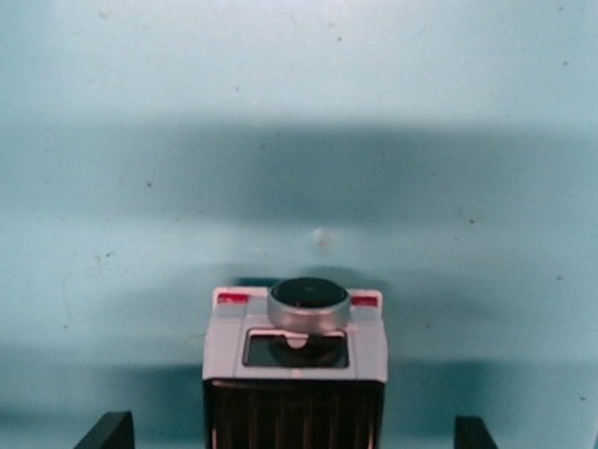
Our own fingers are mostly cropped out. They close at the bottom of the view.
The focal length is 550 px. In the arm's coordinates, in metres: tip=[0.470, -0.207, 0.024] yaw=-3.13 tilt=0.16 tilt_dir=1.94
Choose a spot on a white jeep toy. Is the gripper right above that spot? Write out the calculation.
White jeep toy: pixel (296, 415)
Spot straight below the gripper: (299, 431)
Gap right in the picture ≈ 0.000 m
Gap up in the picture ≈ 0.023 m
Picture right, in the arm's axes = (cos(yaw), sin(yaw)) = (cos(-3.13), sin(-3.13)) = (-1.000, -0.012)
Picture up, in the arm's axes = (-sin(yaw), cos(yaw)) = (0.012, -1.000)
Move = gap right × picture right + gap up × picture up = 0.000 × (-1.000, -0.012) + 0.023 × (0.012, -1.000) = (0.000, -0.023) m
Goal = tip + move = (0.470, -0.207) + (0.000, -0.023) = (0.470, -0.230) m
Length of the move = √(0.000² + (-0.023)²) = 0.023 m
Lined up (within 0.02 m)? 0.023 ≥ 0.02, so no
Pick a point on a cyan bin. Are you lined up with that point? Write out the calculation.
Cyan bin: pixel (305, 100)
Spot straight below the gripper: (299, 431)
Gap right in the picture ≈ 0.004 m
Gap up in the picture ≈ 0.095 m
Picture right, in the arm's axes = (cos(yaw), sin(yaw)) = (cos(-3.13), sin(-3.13)) = (-1.000, -0.012)
Picture up, in the arm's axes = (-sin(yaw), cos(yaw)) = (0.012, -1.000)
Move = gap right × picture right + gap up × picture up = 0.004 × (-1.000, -0.012) + 0.095 × (0.012, -1.000) = (-0.003, -0.095) m
Goal = tip + move = (0.470, -0.207) + (-0.003, -0.095) = (0.467, -0.302) m
Length of the move = √((-0.003)² + (-0.095)²) = 0.095 m
Lined up (within 0.02 m)? 0.095 ≥ 0.02, so no
